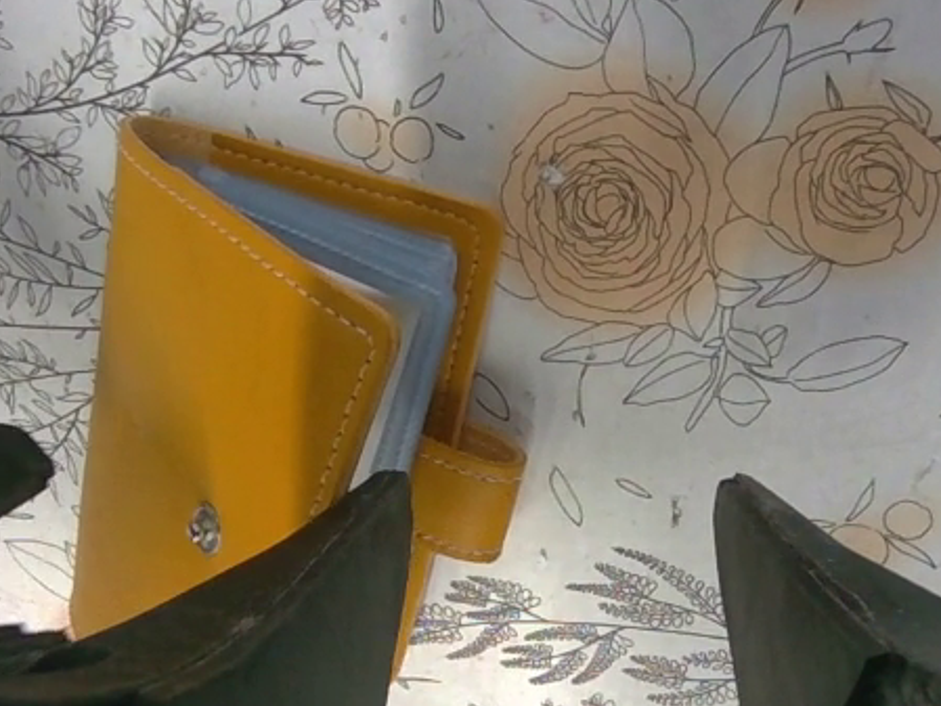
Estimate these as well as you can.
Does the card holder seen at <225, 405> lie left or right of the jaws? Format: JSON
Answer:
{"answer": "left"}
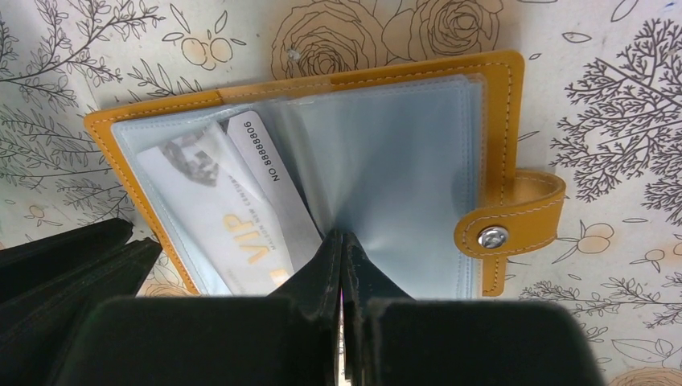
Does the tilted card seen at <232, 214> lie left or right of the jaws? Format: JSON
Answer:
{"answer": "left"}
